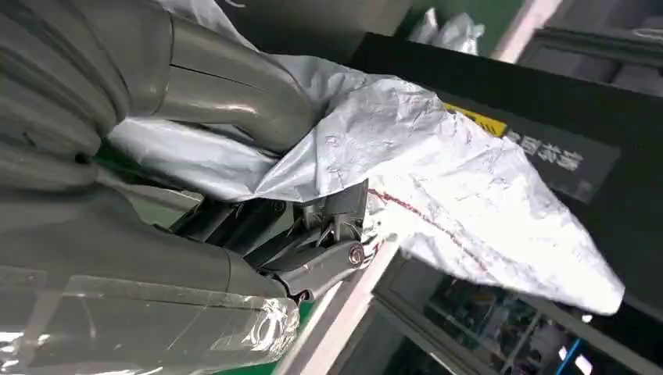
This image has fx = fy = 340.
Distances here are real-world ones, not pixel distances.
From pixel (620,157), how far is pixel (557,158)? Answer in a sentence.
It's about 1.4 in.

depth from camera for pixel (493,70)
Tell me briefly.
Around 11.3 in.

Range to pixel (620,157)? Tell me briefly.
Looks like 8.7 in.

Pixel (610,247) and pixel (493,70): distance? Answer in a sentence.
My estimate is 6.4 in.

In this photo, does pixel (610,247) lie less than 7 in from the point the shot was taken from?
No

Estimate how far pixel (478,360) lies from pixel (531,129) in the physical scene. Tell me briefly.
Around 87.0 in.

